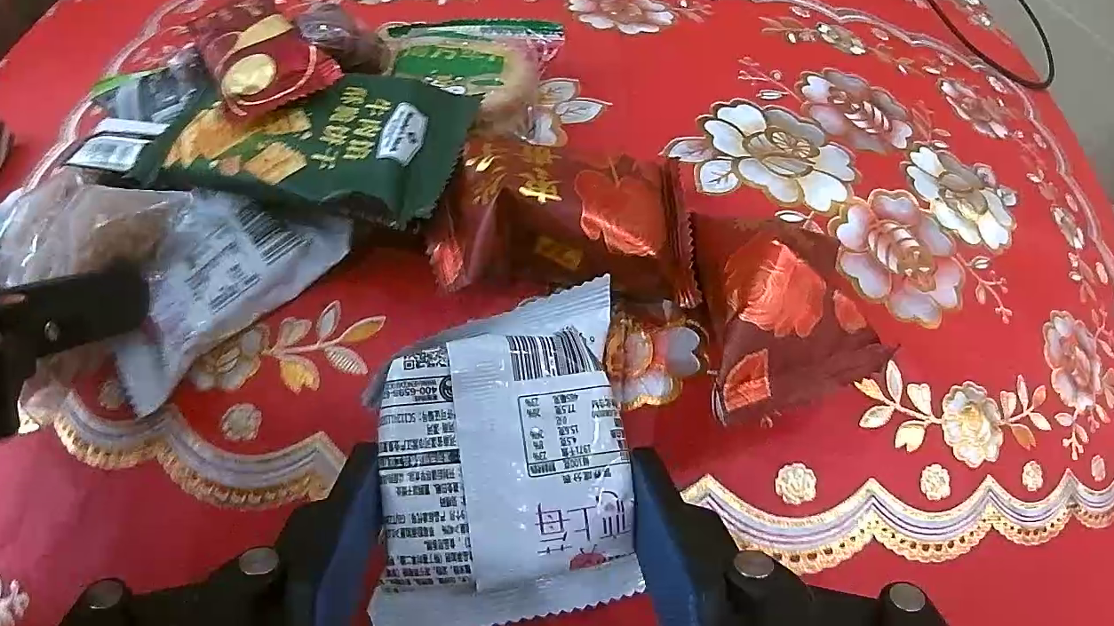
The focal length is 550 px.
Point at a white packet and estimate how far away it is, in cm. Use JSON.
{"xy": [507, 508], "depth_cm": 10.5}
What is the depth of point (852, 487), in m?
0.12
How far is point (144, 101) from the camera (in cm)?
15.9
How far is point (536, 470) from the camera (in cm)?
10.7
